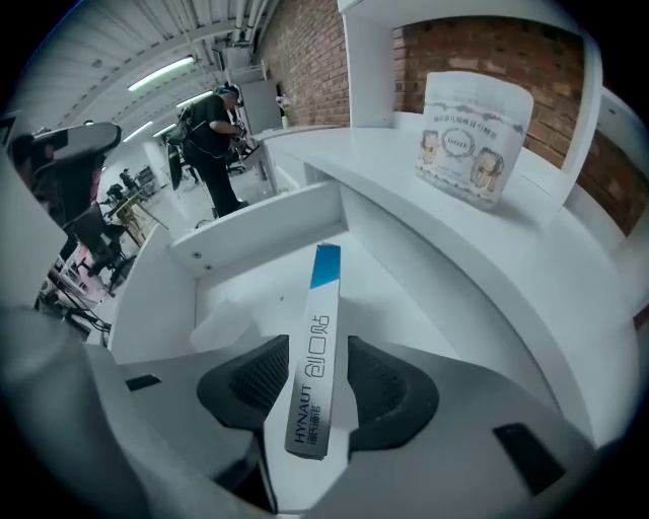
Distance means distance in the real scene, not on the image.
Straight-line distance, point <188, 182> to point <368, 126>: 4734 mm.
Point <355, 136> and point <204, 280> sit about 442 mm from each other.
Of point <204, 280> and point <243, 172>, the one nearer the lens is point <204, 280>.
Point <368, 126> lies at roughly 523 mm from the camera.
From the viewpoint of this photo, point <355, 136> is 305 mm away.
